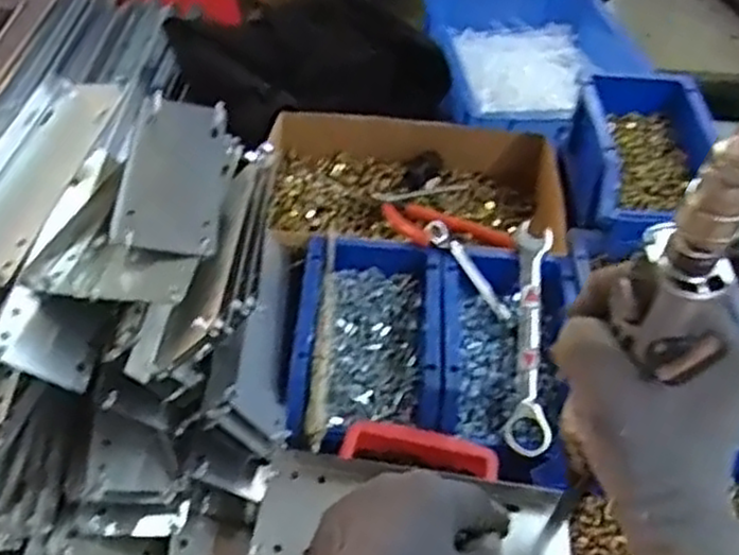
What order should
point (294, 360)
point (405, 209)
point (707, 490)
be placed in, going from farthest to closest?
point (405, 209)
point (294, 360)
point (707, 490)

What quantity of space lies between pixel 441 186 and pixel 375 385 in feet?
0.825

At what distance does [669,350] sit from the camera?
304mm

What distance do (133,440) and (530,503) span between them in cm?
24.9

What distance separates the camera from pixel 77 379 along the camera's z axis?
1.521ft

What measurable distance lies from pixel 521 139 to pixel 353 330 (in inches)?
10.65

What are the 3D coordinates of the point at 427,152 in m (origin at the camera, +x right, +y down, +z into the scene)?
(0.056, -0.121, 0.736)

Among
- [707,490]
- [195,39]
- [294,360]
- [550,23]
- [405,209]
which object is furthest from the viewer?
[550,23]

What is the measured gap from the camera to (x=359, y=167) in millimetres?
737

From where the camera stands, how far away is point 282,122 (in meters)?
0.722

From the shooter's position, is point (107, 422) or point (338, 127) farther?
point (338, 127)

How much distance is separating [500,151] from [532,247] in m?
0.172

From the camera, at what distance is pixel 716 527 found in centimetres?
31.0

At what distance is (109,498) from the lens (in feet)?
1.530

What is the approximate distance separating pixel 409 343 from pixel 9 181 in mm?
301

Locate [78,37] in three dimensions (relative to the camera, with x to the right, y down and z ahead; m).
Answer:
(-0.291, -0.240, 0.771)

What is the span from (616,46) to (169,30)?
1.711 ft

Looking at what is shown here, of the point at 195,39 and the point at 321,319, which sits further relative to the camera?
the point at 195,39

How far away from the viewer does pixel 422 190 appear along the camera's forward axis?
0.724 meters

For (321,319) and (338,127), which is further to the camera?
(338,127)

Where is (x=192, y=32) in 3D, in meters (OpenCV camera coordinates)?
(-0.178, -0.247, 0.774)

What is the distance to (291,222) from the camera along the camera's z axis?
0.687 m

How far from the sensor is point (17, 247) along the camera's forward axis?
46.8 centimetres
